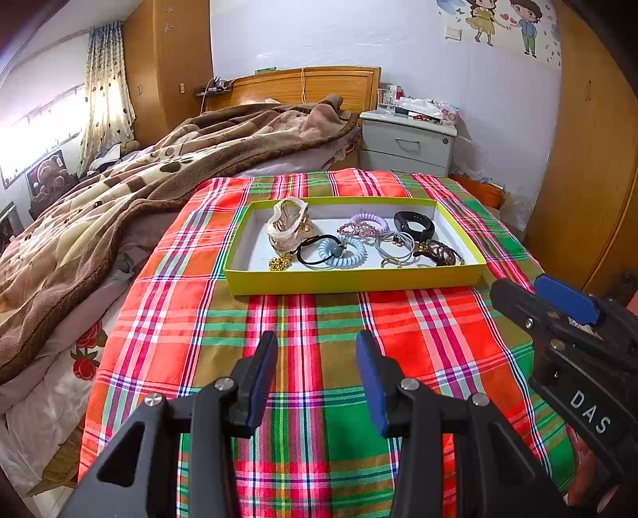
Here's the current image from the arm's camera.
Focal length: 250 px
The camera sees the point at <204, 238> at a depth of 328 millimetres.
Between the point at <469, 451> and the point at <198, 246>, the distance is 353 millimetres.
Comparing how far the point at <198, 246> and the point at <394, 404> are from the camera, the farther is the point at <198, 246>.
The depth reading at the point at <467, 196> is 424 millimetres.
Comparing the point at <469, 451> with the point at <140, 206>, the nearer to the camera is the point at <469, 451>.
